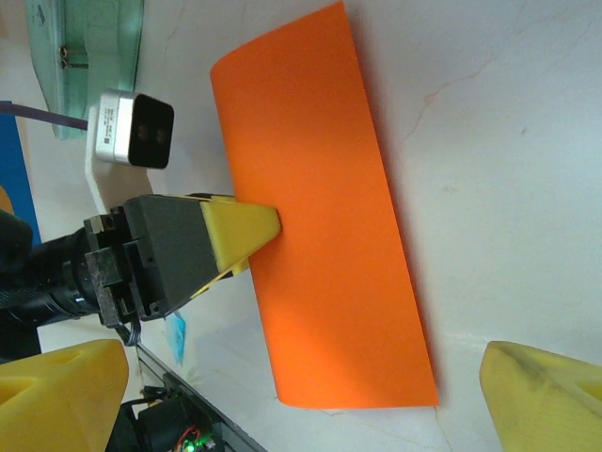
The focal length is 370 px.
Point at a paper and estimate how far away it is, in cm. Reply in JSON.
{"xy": [320, 235], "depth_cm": 19.1}
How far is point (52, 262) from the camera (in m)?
0.23
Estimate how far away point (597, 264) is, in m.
0.12
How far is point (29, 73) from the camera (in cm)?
67.4
